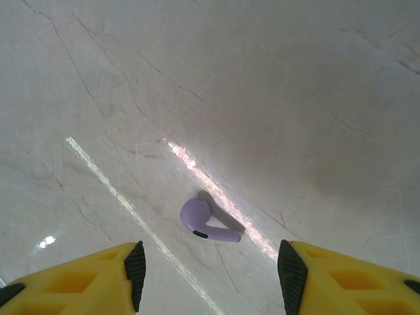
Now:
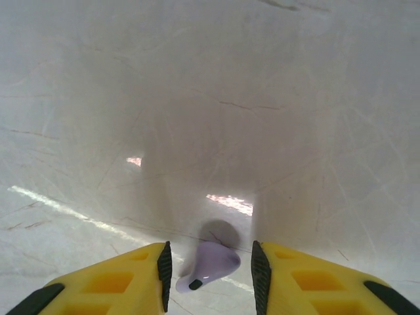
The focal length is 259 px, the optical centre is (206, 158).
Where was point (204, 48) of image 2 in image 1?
[341, 79]
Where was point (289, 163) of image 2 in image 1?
[366, 182]
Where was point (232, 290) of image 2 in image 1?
[272, 268]
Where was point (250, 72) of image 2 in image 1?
[366, 105]
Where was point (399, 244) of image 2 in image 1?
out of view
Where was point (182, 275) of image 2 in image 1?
[238, 239]
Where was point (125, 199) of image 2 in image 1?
[228, 162]
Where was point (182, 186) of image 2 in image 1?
[276, 168]
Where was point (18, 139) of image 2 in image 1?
[178, 93]
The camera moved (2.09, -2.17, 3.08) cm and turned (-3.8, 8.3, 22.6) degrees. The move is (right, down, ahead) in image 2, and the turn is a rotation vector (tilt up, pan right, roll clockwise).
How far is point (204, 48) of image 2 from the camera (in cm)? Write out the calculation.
Same point in image 1: (341, 79)
Lens distortion: small
With the camera's turn undone = (341, 79) rotated by (3.8, -8.3, -22.6) degrees = (258, 27)
Shift in x = 258 - 204 = 54 px
Pixels from centre = 258 - 206 = 52 px
Depth = (focal length * move right - pixels from centre * move ahead) / shift = (259 * 2.09 - 52 * 3.08) / 54 = (541.31 - 160.16) / 54 = 381.15 / 54 = 7.1 cm
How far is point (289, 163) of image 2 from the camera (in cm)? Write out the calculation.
Same point in image 1: (366, 182)
Lens distortion: small
With the camera's turn undone = (366, 182) rotated by (3.8, -8.3, -22.6) degrees = (313, 112)
Shift in y = 112 - 163 = -51 px
Pixels from centre = 112 - 158 = -46 px
Depth = (focal length * move down - pixels from centre * move ahead) / shift = (259 * (-2.17) - (-46) * 3.08) / (-51) = (-562.03 - (-141.68)) / (-51) = -420.35 / (-51) = 8.2 cm
